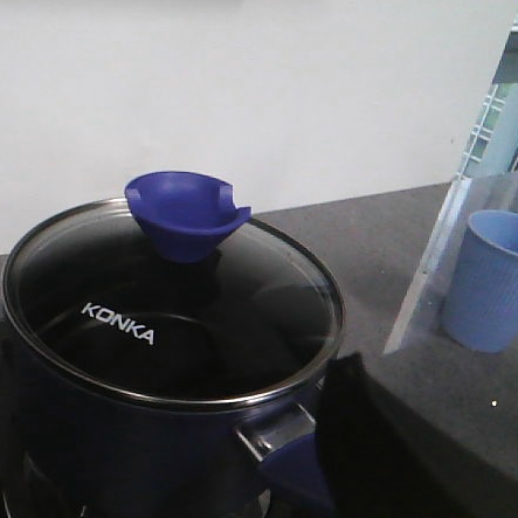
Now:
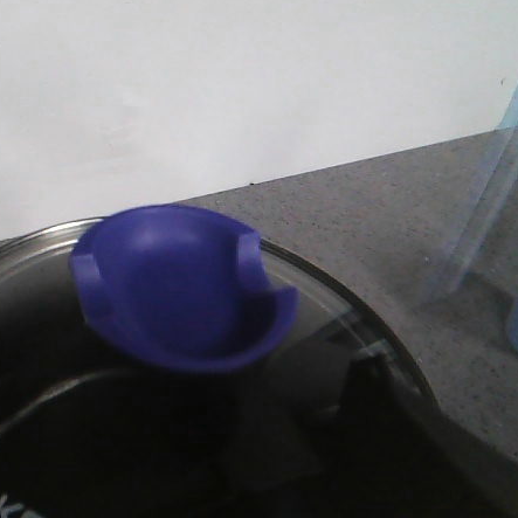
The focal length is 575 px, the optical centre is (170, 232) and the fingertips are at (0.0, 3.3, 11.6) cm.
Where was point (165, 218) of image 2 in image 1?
[178, 177]
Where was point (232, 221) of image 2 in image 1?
[216, 179]
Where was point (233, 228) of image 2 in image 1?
[217, 183]
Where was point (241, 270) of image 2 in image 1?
[221, 202]
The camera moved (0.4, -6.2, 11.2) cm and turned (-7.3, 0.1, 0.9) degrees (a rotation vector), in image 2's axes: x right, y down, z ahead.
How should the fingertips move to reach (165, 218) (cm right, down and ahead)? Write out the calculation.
In image 1: (178, 177)
Lens distortion: small
With the camera's turn undone = (178, 177) rotated by (7.3, -0.1, -0.9) degrees = (176, 102)
Shift in y = 102 - 218 = -116 px
Pixels from centre = 102 - 232 = -130 px
Depth = (focal length × move down - pixels from centre × move ahead) / shift = (575 × (-6.2) - (-130) × 11.2) / (-116) = (-3565 - (-1456)) / (-116) = -2109 / (-116) = 18.2 cm
Right of the camera = (x - centre x) × depth / focal length = (165 - 170) × 18.2 / 575 = -0.2 cm
Down from the camera = (y - centre y) × depth / focal length = (218 - 232) × 18.2 / 575 = -0.4 cm
Offset = (right, down, depth) - fingertips = (-0.2, -0.4, 18.2) - (0.0, 3.3, 11.6) = (-0.2, -3.7, 6.6) cm
If I closed now, would that point be between the fingertips? no
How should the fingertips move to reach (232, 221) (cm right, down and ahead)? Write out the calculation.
In image 1: (216, 179)
Lens distortion: small
With the camera's turn undone = (216, 179) rotated by (7.3, -0.1, -0.9) degrees = (214, 103)
Shift in y = 103 - 221 = -118 px
Pixels from centre = 103 - 232 = -129 px
Depth = (focal length × move down - pixels from centre × move ahead) / shift = (575 × (-6.2) - (-129) × 11.2) / (-118) = (-3565 - (-1444.8)) / (-118) = -2120.2 / (-118) = 18.0 cm
Right of the camera = (x - centre x) × depth / focal length = (232 - 170) × 18.0 / 575 = 1.9 cm
Down from the camera = (y - centre y) × depth / focal length = (221 - 232) × 18.0 / 575 = -0.3 cm
Offset = (right, down, depth) - fingertips = (1.9, -0.3, 18.0) - (0.0, 3.3, 11.6) = (1.9, -3.6, 6.4) cm
If I closed now, would that point be between the fingertips? no
